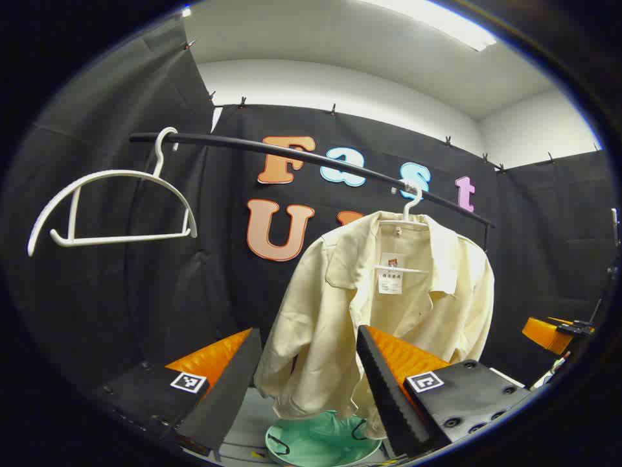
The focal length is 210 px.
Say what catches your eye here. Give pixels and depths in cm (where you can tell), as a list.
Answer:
- mint-green laundry hamper (316, 444)
- white hanger (406, 221)
- black rail (310, 159): 31.8 cm

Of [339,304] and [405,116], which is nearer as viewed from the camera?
[339,304]

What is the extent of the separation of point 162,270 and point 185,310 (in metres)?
0.262

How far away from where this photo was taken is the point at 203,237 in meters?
0.939

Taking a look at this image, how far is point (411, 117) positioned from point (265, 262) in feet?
4.918

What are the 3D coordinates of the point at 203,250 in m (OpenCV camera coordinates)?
(-0.537, 0.093, 0.937)

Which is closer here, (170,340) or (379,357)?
(379,357)

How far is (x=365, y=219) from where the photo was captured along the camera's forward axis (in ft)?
1.259

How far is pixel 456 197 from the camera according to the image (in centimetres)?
98.4

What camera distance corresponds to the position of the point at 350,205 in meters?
0.956

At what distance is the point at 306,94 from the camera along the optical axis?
107.1 centimetres

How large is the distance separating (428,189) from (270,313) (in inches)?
44.13

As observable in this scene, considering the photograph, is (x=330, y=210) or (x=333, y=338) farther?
(x=330, y=210)

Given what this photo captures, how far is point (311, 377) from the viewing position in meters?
0.342

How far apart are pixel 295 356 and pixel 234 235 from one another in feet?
2.440

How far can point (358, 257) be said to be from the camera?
0.367 metres

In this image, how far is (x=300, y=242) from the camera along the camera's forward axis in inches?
37.25

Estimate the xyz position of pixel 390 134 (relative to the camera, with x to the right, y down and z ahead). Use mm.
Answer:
(458, -649, 1008)
